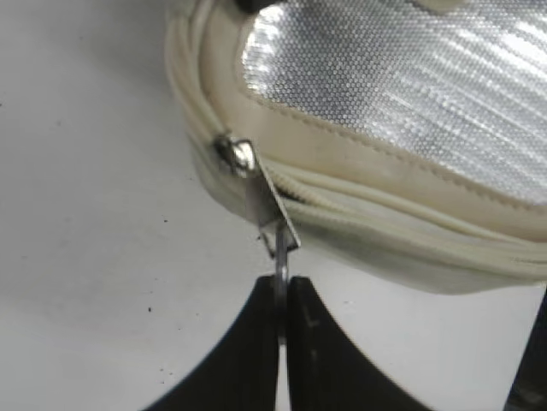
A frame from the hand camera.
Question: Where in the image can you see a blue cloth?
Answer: I can't answer that: there isn't a blue cloth in the photo.

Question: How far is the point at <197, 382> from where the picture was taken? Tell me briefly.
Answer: Depth: 7.0 centimetres.

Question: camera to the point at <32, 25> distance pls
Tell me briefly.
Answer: That's 23.3 centimetres.

